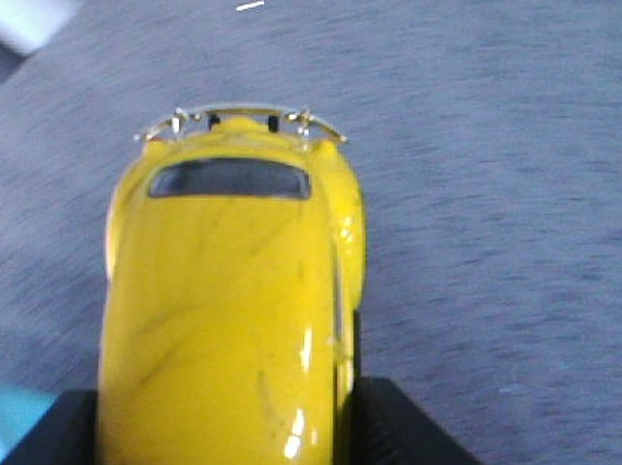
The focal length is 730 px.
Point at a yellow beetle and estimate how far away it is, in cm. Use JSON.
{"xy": [236, 228], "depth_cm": 10.6}
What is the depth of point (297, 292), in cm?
10.3
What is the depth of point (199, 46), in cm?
39.5
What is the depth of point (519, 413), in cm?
29.7
